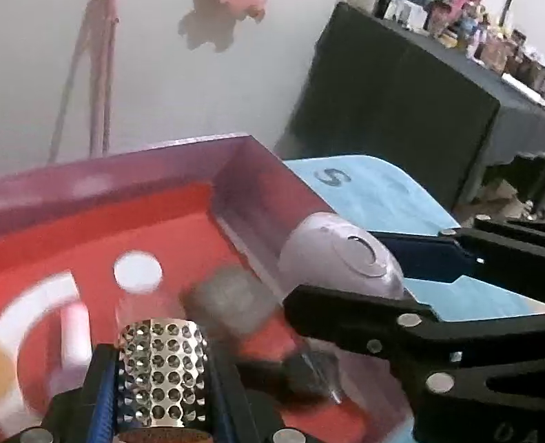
[request] The dark cluttered side table at (439, 100) or the studded silver cylinder at (162, 380): which one is nearer the camera?
(a) the dark cluttered side table
(b) the studded silver cylinder
[reply] (b) the studded silver cylinder
[request] What's the z-distance of the spot at (515, 304) from the camera?
(a) 0.255 m
(b) 0.396 m
[reply] (b) 0.396 m
[request] How far into the scene is the spot at (216, 71), counting from the camera?
(a) 7.347 m
(b) 1.291 m
(c) 4.115 m
(d) 2.304 m
[reply] (b) 1.291 m
[request] Quick one: the spot at (64, 343) nearer the lens than the spot at (342, 373)?
(a) No
(b) Yes
[reply] (b) Yes
[request] Which object lies further away from the lens, the spot at (1, 190) or the spot at (394, 76)?
(a) the spot at (1, 190)
(b) the spot at (394, 76)
[reply] (b) the spot at (394, 76)
[request] Tell me how far into the scene the spot at (149, 259) sits, measured from the camera.
(a) 0.284 m
(b) 0.192 m
[reply] (a) 0.284 m
[request] Could you tell me how far apart the dark cluttered side table at (439, 100) and the studded silver cylinder at (162, 380) really are?
(a) 1.195 m
(b) 3.108 m
(c) 1.927 m
[reply] (a) 1.195 m
